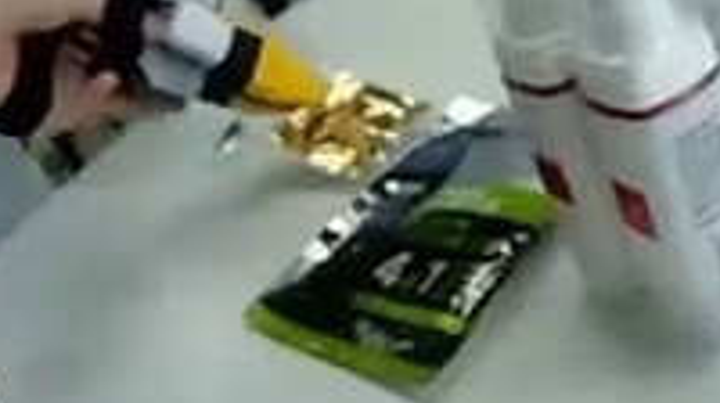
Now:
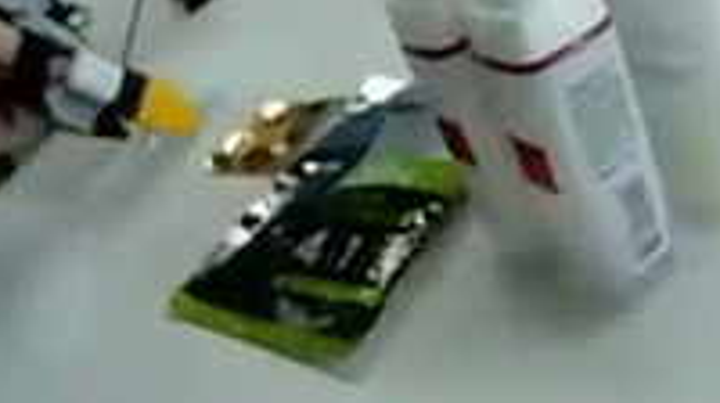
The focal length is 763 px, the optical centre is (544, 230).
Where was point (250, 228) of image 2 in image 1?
[329, 244]
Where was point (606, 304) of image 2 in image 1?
[693, 348]
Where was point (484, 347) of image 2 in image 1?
[566, 383]
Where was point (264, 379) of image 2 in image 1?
[339, 399]
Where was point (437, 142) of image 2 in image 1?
[528, 173]
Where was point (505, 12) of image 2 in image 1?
[616, 57]
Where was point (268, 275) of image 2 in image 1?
[346, 294]
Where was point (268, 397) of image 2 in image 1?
out of view
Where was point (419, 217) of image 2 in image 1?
[504, 246]
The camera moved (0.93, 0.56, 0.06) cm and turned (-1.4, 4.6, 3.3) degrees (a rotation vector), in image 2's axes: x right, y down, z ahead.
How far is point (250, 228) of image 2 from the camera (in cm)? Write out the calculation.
Match in image 1: (329, 244)
Lens distortion: too large to triangulate
Depth by eye: about 31.7 cm
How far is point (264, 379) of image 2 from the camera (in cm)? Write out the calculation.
Match in image 1: (339, 399)
Lens distortion: too large to triangulate
Depth by eye: about 24.3 cm
